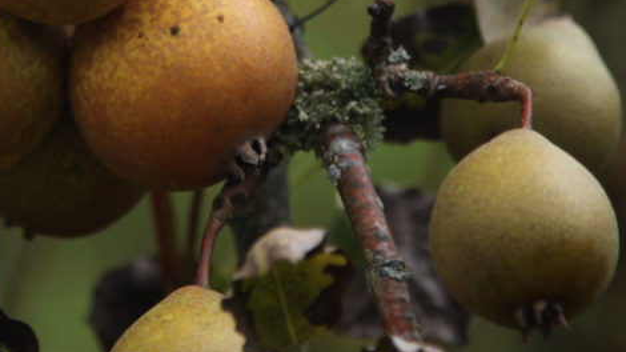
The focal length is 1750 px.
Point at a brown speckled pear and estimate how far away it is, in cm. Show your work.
Pixel: (183, 75)
Endpoints: (95, 152), (268, 0)
Size in pixels = √((268 − 95)² + (152 − 0)²) = 230 px
True size ≈ 5.0 cm
Distance = focal length × true size ÷ size in pixels = 1750 × 5.0 ÷ 230 = 38.0 cm
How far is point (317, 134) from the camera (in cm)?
40.4
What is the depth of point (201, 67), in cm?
37.7
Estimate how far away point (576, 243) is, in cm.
36.5
